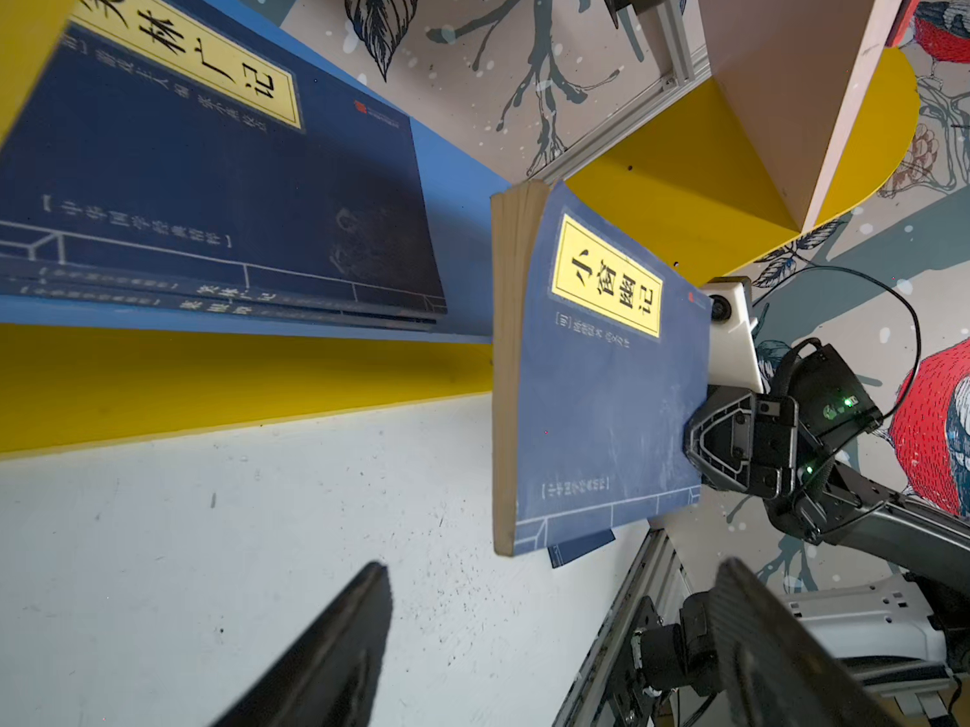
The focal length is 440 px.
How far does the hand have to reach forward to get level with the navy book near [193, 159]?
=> 113 millimetres.
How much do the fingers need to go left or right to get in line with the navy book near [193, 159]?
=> 132 millimetres to the left.
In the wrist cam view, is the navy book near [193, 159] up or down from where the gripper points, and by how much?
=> 68 millimetres up.
